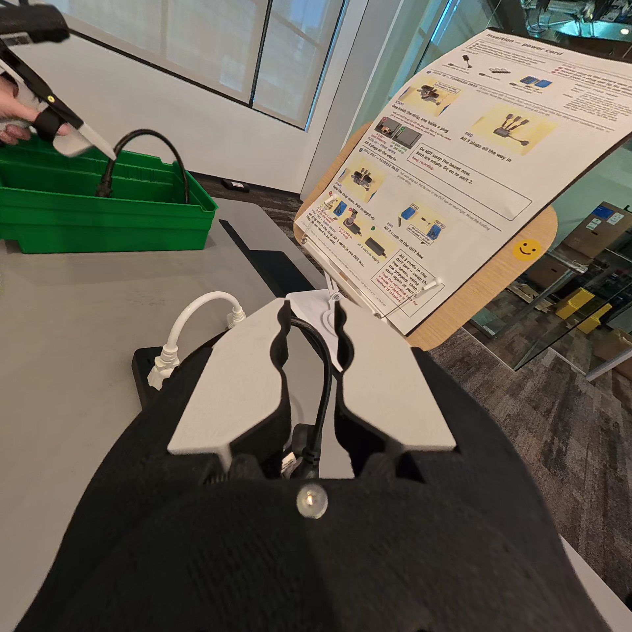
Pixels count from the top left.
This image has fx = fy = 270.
What depth would a depth sensor at the camera report for pixel 567,322 (m)? Answer in JSON.
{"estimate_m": 4.23}

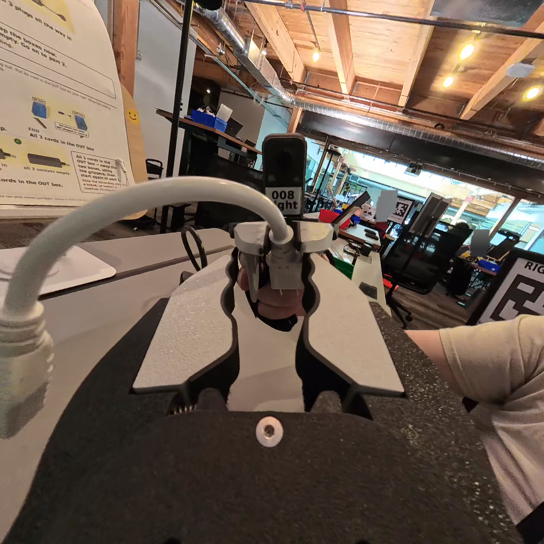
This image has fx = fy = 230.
What depth would a depth sensor at the camera report for pixel 374,272 (m)? Answer in JSON.
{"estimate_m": 1.29}

